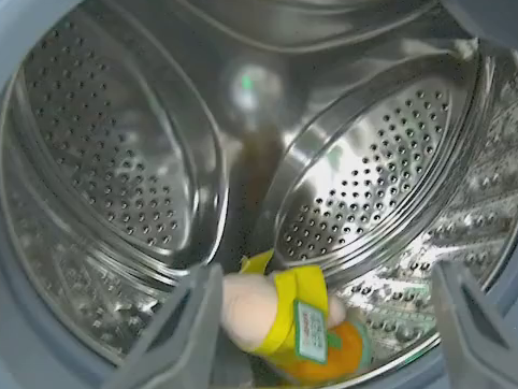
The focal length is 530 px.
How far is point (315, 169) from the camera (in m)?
0.62
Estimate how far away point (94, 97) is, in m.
0.53
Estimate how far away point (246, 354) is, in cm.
44.1
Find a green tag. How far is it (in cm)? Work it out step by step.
Location: (308, 316)
Opposite edges: (311, 305), (311, 360)
Apparent span = 360 - 305 = 55 px
Real span ≈ 4.7 cm
Depth = focal length · real span / apparent span = 530 · 4.7 / 55 = 45.3 cm
